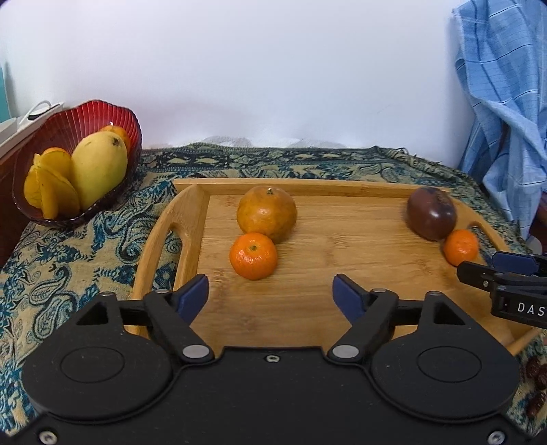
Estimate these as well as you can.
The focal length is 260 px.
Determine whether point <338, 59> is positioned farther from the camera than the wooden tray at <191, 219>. yes
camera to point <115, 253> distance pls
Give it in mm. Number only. 213
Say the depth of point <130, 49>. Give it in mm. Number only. 353
